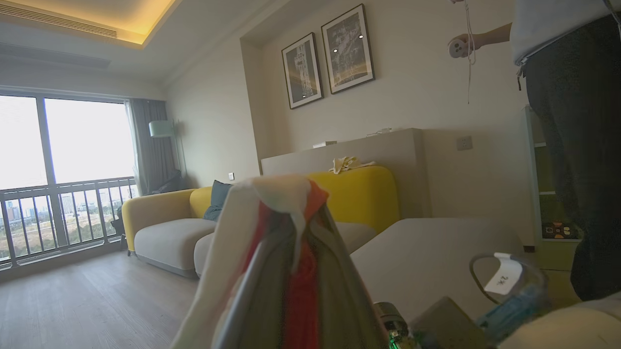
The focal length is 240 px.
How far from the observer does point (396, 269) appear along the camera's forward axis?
71.5cm

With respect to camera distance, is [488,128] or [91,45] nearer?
[488,128]

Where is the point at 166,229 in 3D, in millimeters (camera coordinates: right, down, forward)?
(-1195, 453, 1991)

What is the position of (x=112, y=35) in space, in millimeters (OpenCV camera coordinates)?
(-1903, -1337, 2187)

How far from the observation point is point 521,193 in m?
1.389

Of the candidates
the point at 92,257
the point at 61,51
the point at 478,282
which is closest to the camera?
the point at 478,282

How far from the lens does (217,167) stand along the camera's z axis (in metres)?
2.712

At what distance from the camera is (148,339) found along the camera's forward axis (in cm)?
111.1

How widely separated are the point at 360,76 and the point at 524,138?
1.149 meters

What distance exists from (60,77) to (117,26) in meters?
0.929

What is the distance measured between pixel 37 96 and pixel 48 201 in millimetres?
1156

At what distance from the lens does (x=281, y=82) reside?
7.817 feet

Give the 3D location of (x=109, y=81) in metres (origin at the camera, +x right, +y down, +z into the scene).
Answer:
(-2.400, -1.113, 2.767)

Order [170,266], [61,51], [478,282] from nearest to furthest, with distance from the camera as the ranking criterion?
[478,282], [170,266], [61,51]

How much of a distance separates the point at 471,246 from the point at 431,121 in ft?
3.498

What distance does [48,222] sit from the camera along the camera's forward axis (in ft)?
8.019

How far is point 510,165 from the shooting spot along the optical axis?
4.628ft

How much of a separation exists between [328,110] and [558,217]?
1627mm

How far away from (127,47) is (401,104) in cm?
275.0

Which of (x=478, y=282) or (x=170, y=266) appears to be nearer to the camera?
(x=478, y=282)

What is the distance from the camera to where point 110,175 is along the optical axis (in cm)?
290.2

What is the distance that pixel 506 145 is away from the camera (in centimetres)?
141.2
